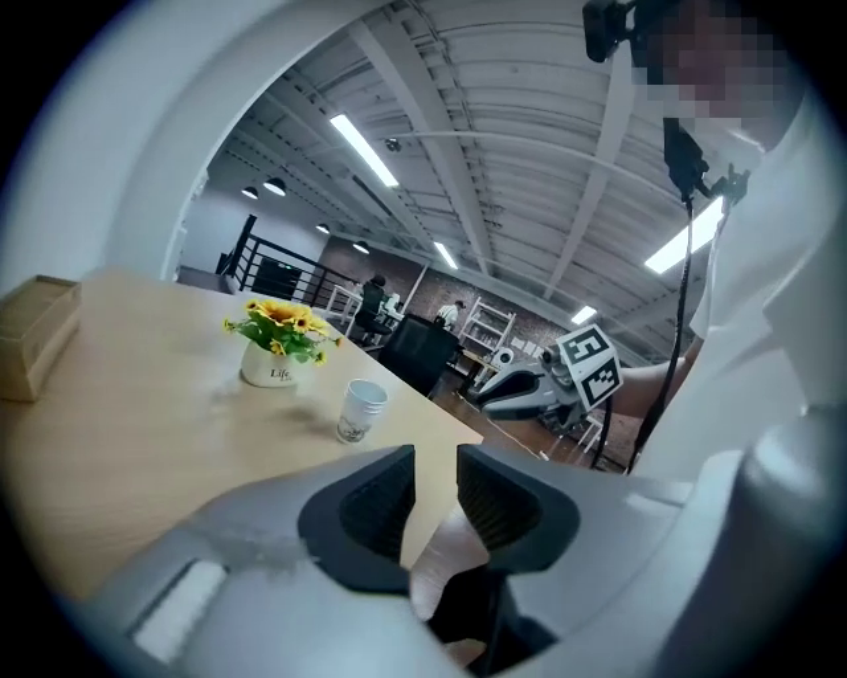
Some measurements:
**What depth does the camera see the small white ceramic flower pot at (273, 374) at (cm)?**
approx. 33.1cm

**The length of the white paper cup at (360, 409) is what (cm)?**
approx. 11.5cm

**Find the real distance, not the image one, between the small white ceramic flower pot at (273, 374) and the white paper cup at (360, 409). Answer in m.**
approx. 0.200m

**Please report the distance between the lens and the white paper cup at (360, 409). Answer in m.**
approx. 0.304m

